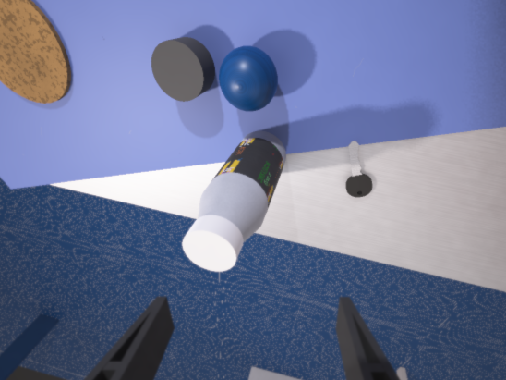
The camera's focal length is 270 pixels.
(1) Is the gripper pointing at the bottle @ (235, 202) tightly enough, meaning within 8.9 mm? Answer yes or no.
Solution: no
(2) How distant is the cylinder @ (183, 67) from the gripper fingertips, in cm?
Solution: 17.3 cm
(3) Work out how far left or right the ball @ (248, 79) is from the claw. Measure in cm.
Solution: left 1.0 cm
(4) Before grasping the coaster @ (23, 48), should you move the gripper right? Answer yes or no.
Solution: no
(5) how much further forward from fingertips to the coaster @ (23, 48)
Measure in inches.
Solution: 7.2 in
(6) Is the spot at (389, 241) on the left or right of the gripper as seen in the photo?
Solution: right
